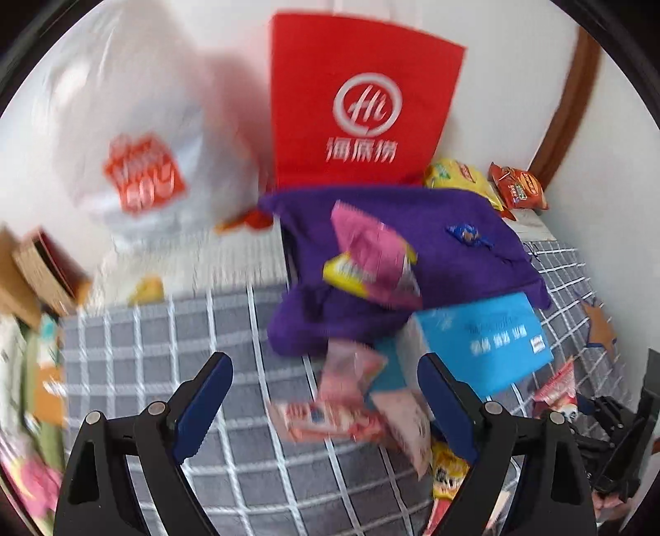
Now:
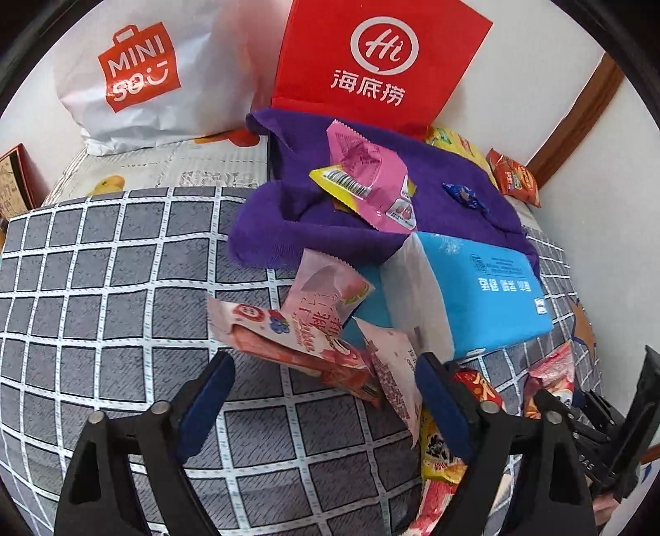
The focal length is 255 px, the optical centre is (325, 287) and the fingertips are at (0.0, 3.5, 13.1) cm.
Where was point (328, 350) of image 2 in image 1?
[352, 424]
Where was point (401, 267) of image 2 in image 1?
[408, 343]
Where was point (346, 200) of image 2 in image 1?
[357, 288]
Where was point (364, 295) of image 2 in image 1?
[380, 368]
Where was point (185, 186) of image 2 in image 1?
[219, 286]
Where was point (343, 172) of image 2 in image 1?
[352, 260]
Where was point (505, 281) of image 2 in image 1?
[498, 336]
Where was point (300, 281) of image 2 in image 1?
[329, 369]
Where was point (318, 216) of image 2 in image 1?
[337, 300]
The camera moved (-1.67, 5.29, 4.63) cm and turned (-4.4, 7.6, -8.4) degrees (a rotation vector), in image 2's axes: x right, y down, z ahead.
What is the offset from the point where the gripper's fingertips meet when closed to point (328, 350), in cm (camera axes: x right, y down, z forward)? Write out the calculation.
Same point in image 1: (352, 424)
Lens distortion: too large to triangulate
Estimated depth ~ 11.6 cm
Right of the camera = (x - centre x) * depth / focal length = (328 - 325) * 11.6 / 255 = 0.1 cm
Down from the camera = (y - centre y) * depth / focal length = (350 - 287) * 11.6 / 255 = 2.9 cm
From the fingertips = (right, down, depth) - fingertips = (0.1, 2.9, 11.6) - (0.0, 3.5, 13.1) = (0.1, -0.6, -1.5) cm
Between the fingers? yes
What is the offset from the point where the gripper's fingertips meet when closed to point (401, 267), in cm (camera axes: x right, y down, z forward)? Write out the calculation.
Same point in image 1: (408, 343)
Lens distortion: too large to triangulate
Estimated depth ~ 17.3 cm
Right of the camera ~ 5.3 cm
Down from the camera ~ -1.4 cm
From the fingertips = (right, down, depth) - fingertips = (5.3, -1.4, 17.3) - (0.0, 3.5, 13.1) = (5.3, -4.9, 4.2) cm
Between the fingers? no
